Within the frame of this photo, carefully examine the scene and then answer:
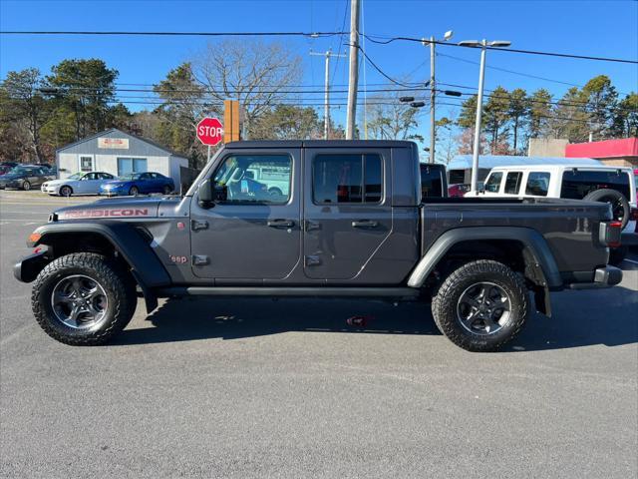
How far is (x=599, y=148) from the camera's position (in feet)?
131

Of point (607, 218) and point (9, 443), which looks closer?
point (9, 443)

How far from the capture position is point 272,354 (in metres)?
3.97

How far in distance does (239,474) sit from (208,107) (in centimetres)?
4212

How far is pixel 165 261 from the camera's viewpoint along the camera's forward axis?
4.07 m

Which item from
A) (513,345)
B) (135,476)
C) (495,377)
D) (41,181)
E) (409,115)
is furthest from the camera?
(409,115)

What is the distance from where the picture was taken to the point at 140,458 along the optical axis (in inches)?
98.1

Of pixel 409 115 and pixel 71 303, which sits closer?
pixel 71 303

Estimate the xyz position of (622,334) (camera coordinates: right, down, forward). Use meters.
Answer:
(3.34, 1.05, 4.69)

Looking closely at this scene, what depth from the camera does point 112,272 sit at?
3.99m

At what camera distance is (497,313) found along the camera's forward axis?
414 cm

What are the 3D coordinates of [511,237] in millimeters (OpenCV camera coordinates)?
(1769, -23, 3912)

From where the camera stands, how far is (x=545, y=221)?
398 cm

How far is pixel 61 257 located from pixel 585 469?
14.6 ft

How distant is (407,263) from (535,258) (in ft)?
3.85

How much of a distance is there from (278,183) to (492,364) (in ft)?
8.46

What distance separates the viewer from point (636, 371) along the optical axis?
12.3 ft

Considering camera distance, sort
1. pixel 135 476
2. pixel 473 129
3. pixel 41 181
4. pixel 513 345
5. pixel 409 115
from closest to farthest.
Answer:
1. pixel 135 476
2. pixel 513 345
3. pixel 41 181
4. pixel 409 115
5. pixel 473 129

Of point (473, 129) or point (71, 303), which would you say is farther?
point (473, 129)

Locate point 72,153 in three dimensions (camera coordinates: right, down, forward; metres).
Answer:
(-20.07, -7.01, 34.69)

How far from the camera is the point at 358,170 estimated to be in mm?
4062

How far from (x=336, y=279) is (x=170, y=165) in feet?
117

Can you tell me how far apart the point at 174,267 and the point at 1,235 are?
9.24 meters
